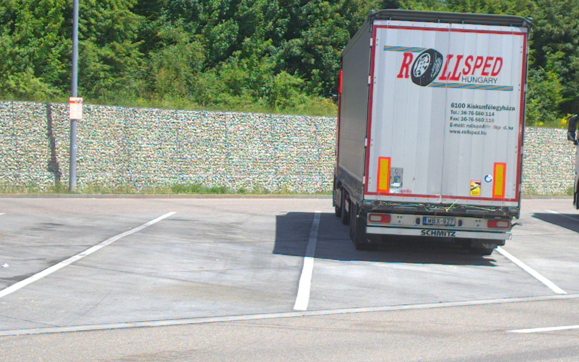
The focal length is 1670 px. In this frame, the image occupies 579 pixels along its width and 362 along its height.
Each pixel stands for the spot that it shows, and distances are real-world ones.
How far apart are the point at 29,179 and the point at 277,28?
519 inches

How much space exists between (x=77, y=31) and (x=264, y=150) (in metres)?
7.04

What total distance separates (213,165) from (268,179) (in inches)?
86.5

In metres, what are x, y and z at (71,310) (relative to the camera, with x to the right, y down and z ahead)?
(-2.34, 1.38, 17.96)

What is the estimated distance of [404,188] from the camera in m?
26.6

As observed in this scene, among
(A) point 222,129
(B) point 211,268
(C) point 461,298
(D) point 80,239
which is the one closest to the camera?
(C) point 461,298

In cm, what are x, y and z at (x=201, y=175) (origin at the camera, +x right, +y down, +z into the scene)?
(-273, -17, 5185)

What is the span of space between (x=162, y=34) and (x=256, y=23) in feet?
11.6

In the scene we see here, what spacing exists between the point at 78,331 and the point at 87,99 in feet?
105

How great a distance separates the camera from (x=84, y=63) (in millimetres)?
52154

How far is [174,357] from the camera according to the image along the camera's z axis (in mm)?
13804

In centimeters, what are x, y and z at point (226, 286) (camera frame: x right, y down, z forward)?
(-81, 136, 2164)

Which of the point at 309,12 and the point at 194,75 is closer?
the point at 194,75

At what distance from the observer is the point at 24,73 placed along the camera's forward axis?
50535mm

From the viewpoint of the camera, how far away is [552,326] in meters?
17.2

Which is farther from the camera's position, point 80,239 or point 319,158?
point 319,158

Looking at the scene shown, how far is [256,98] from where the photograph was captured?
5576cm

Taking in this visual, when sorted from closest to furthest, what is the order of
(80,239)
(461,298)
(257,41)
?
1. (461,298)
2. (80,239)
3. (257,41)

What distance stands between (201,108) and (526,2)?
2155 cm

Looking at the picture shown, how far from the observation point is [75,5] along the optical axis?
2029 inches

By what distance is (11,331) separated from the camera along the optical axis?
53.7 ft

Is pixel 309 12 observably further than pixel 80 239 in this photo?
Yes

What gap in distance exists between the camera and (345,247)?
29731 mm
